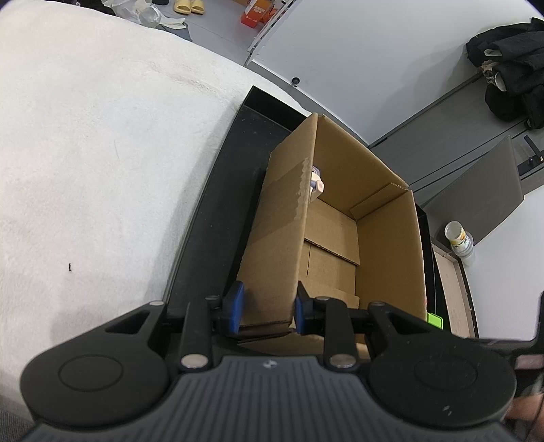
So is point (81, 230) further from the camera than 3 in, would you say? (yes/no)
Yes

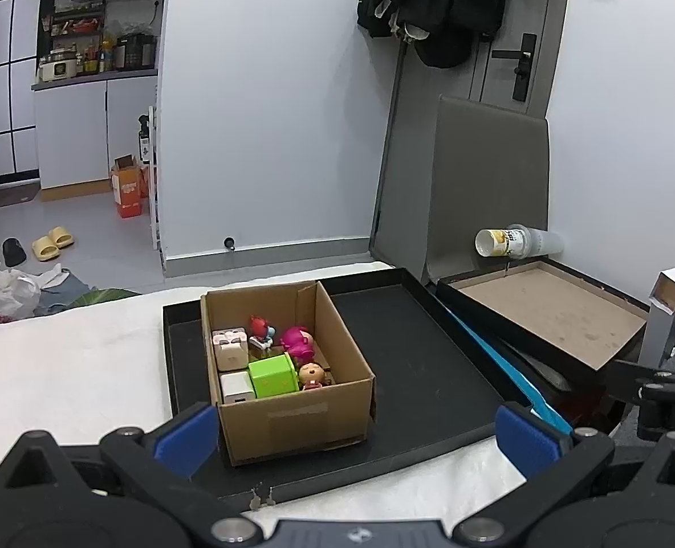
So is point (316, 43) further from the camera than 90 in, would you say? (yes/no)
No

